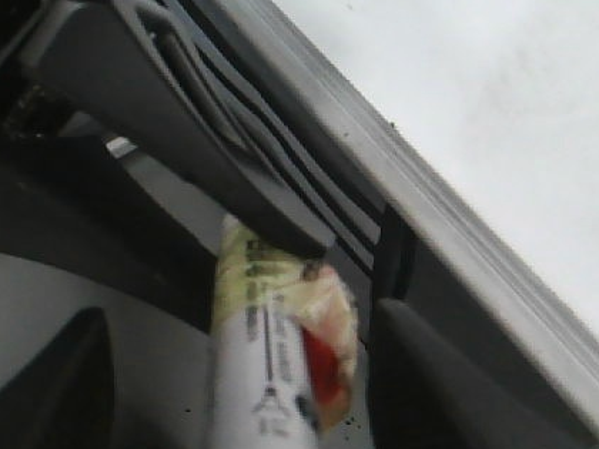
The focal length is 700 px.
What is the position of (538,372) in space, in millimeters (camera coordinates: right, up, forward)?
(75, -46, 233)

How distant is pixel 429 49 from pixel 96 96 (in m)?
0.15

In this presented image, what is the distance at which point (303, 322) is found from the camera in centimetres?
11.8

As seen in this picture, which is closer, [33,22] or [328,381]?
[328,381]

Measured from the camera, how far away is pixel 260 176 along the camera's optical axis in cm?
14.4

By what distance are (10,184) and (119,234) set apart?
0.03 m

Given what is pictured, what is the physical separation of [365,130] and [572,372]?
4.23 inches

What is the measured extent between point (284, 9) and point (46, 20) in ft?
0.56

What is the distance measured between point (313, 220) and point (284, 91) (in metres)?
0.17

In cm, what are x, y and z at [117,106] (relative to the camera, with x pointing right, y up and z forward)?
(-3.7, 2.4, 13.7)

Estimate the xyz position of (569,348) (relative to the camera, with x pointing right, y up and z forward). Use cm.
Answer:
(8.1, -3.7, 22.4)

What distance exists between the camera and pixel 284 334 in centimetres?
11.2

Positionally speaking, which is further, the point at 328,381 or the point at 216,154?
the point at 216,154

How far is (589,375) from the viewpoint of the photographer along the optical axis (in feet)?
0.72

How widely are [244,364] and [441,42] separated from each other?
0.18 m

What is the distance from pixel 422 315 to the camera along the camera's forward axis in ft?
0.91

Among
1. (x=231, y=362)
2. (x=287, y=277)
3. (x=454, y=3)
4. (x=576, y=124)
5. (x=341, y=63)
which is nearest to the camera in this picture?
(x=231, y=362)

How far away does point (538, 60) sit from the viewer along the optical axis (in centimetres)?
22.7

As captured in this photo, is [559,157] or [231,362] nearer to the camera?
[231,362]

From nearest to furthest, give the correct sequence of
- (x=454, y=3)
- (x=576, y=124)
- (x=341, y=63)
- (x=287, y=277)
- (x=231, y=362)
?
(x=231, y=362) → (x=287, y=277) → (x=576, y=124) → (x=454, y=3) → (x=341, y=63)

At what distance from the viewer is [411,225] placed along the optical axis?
0.26 meters

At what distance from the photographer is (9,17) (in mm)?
140

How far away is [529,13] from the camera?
0.23 metres
